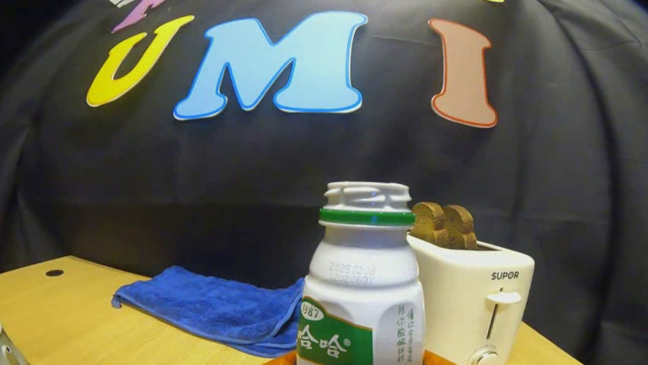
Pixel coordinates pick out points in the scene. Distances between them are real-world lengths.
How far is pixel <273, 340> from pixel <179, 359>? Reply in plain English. My estimate is 4.9 inches.
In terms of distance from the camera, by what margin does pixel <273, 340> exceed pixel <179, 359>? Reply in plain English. Approximately 2.4 inches.
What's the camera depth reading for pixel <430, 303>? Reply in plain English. Roughly 8.3 inches.
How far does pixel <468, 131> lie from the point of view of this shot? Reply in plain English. The camera is 17.1 inches from pixel <468, 131>.
